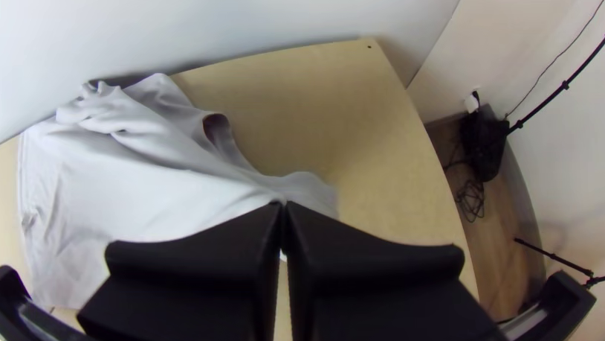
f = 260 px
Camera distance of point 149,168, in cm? Point 149,168 lies at roughly 25.4 cm from the camera.
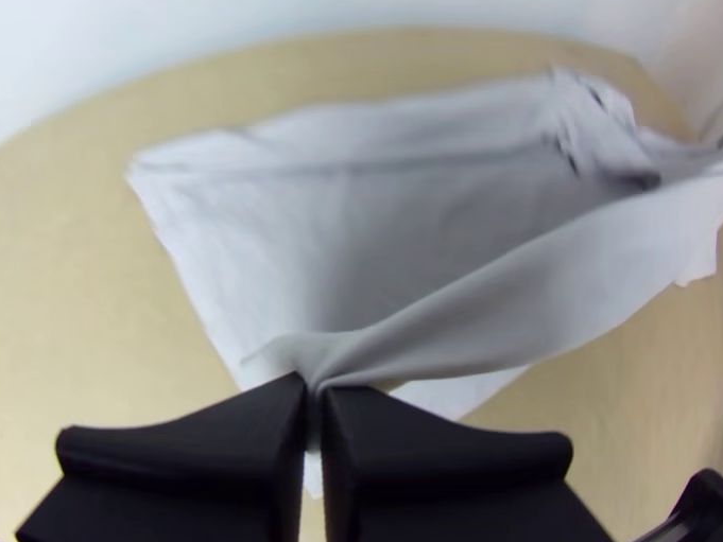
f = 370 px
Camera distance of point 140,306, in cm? Point 140,306 lies at roughly 23.5 cm from the camera.
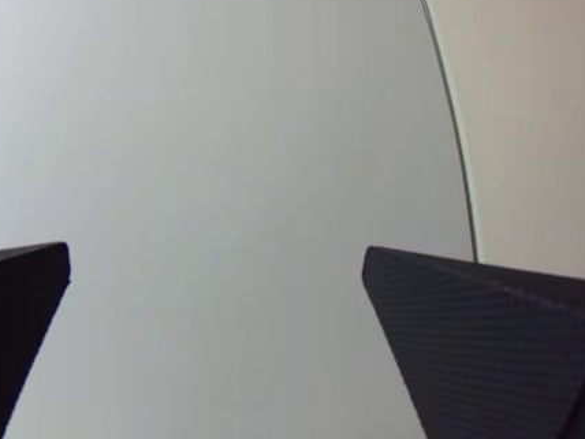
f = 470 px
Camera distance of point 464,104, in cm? Point 464,104 lies at roughly 80.9 cm from the camera.
